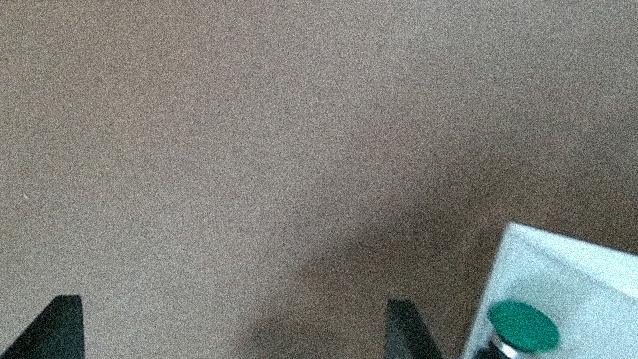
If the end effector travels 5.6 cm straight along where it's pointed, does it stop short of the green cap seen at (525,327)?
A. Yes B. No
A
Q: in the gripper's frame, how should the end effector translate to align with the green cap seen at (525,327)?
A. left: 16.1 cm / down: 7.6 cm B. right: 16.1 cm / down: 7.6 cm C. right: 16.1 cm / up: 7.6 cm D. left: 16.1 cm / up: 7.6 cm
B
